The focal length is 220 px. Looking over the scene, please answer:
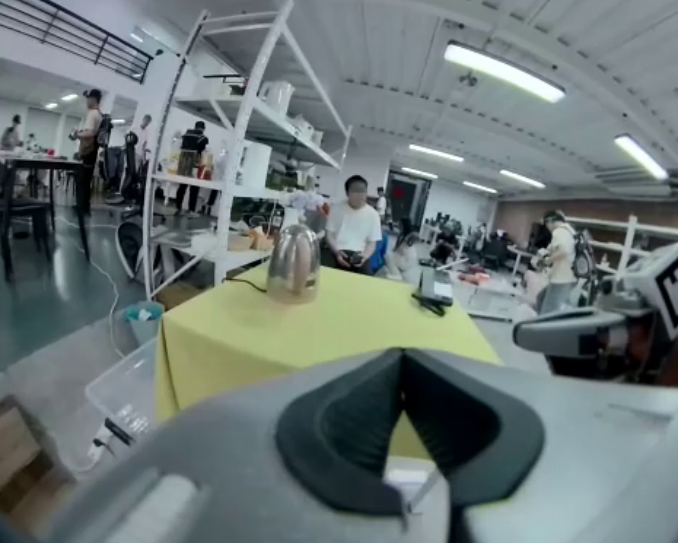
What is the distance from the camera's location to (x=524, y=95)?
1.513 m

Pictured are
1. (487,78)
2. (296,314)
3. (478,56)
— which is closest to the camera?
(296,314)

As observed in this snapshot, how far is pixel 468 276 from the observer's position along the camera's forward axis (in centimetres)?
240.8

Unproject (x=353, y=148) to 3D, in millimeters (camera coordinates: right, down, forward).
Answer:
(269, -3168, 5168)

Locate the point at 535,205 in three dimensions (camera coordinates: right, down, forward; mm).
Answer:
(4722, -1525, 3820)

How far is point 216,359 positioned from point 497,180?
5.777 metres

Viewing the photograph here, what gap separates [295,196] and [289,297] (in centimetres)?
38.3

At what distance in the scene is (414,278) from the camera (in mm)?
3626

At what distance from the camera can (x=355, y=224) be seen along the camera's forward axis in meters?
1.991

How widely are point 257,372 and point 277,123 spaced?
48.27 inches

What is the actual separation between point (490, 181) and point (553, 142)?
6.459ft

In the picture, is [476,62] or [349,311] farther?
[476,62]

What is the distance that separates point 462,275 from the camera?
2.397 metres

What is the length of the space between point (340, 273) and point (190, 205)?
381.3 cm

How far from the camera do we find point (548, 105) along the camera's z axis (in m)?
1.428

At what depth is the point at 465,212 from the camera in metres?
4.530

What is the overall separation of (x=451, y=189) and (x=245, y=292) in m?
5.218

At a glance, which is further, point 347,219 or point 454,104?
point 454,104

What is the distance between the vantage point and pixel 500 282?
2484mm

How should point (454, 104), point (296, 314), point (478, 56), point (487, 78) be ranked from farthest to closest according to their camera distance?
point (454, 104)
point (487, 78)
point (478, 56)
point (296, 314)

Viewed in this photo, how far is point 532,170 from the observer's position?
136.01 inches

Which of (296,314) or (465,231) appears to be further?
(465,231)

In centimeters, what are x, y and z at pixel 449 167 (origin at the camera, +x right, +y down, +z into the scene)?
(250.6, -242.3, 428.8)
